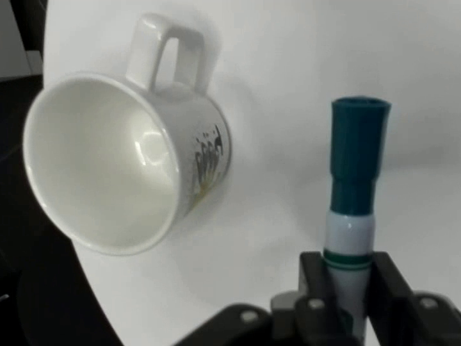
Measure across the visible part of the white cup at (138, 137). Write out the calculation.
True size ~ 12.3 cm
Edge pixels: (43, 208), (207, 86)
Size in the image = sqrt((207 - 43)**2 + (208 - 86)**2) = 204 px
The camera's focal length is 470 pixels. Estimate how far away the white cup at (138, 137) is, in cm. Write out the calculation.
Depth = focal length * true size / size in the image = 470 * 12.3 / 204 = 28.3 cm
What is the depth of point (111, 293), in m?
0.38
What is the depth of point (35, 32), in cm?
106.5
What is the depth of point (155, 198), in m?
0.30
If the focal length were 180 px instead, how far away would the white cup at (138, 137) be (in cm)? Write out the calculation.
Depth = focal length * true size / size in the image = 180 * 12.3 / 204 = 10.9 cm
